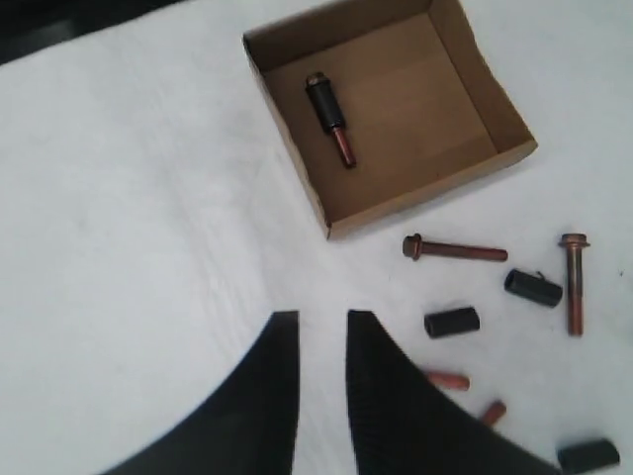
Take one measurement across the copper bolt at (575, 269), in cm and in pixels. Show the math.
True size ≈ 7.2 cm
Edge pixels: (575, 234), (575, 335)
Apparent size = 335 − 234 = 101 px
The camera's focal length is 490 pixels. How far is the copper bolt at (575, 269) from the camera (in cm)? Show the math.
Distance = focal length × true size / apparent size = 490 × 7.2 / 101 = 34.9 cm
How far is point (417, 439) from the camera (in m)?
0.066
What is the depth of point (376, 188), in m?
0.366
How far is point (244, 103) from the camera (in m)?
0.375
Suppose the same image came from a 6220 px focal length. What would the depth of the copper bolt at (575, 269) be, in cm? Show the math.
Distance = focal length × true size / apparent size = 6220 × 7.2 / 101 = 443.4 cm
